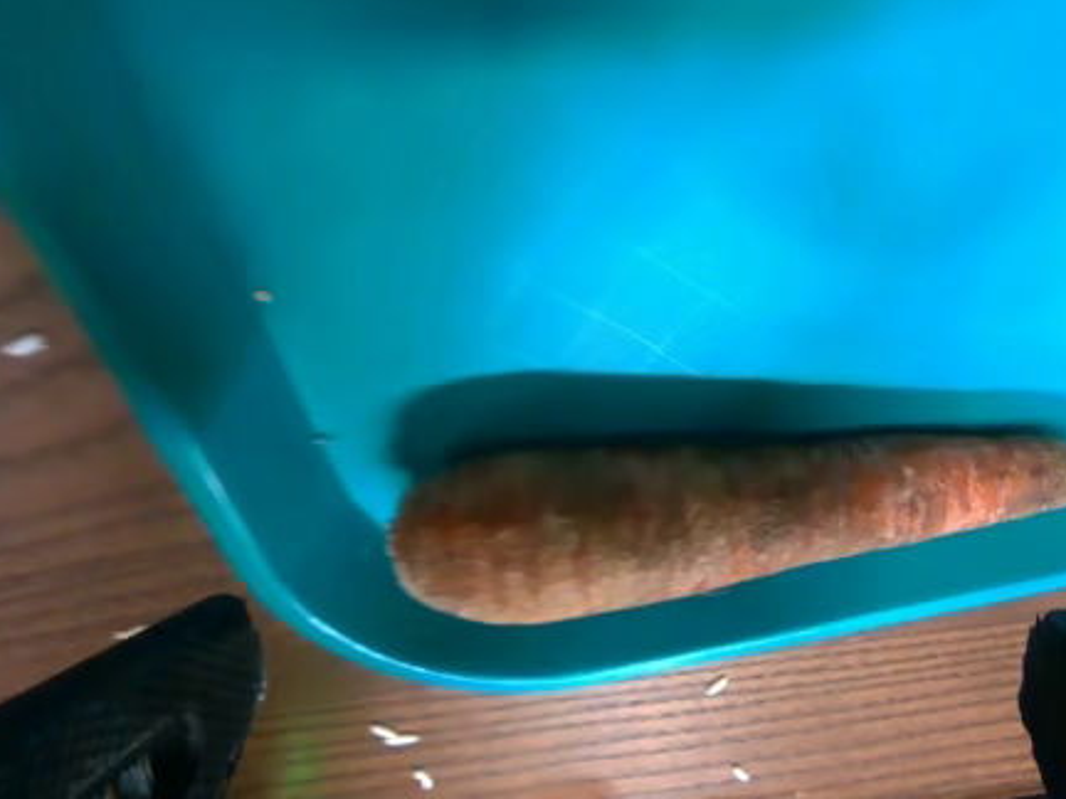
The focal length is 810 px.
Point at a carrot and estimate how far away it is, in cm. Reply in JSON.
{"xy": [743, 516], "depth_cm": 12.5}
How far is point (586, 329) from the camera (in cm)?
12.5
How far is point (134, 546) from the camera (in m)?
0.14
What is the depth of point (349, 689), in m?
0.17
